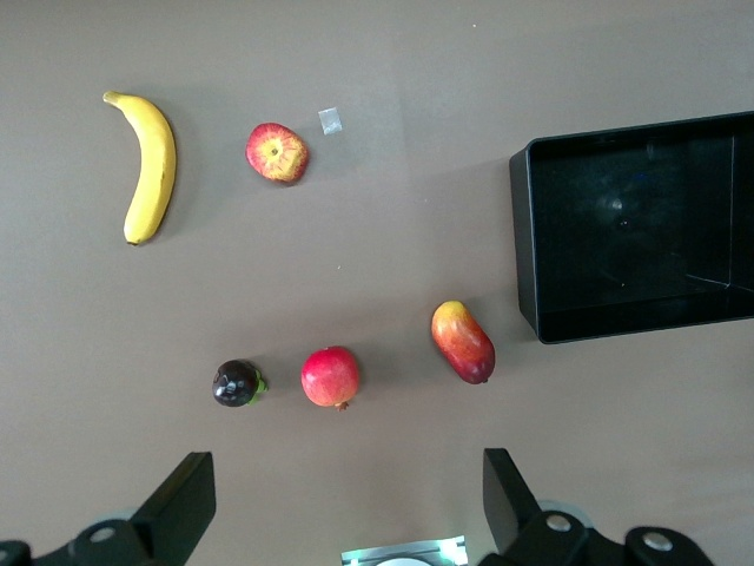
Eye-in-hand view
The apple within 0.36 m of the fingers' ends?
no
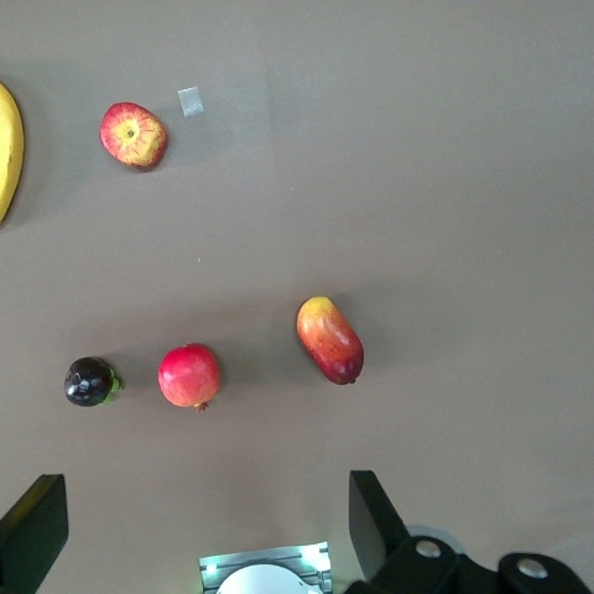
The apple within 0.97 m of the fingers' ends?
yes
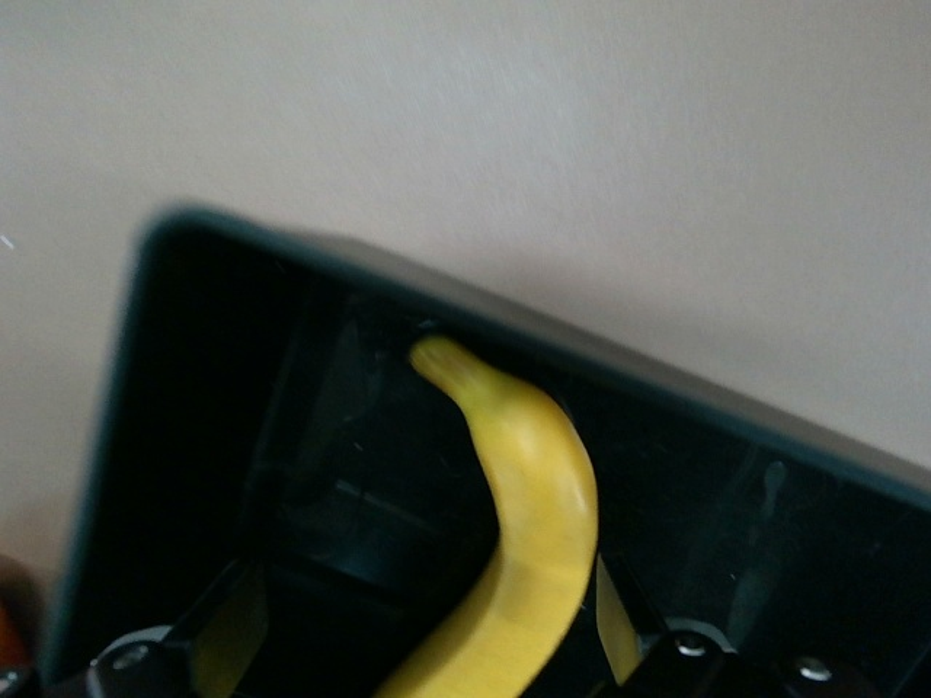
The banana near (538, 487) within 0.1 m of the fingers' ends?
yes
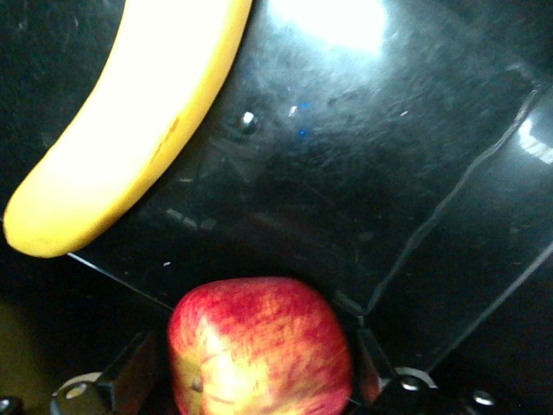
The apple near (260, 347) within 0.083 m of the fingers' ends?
yes
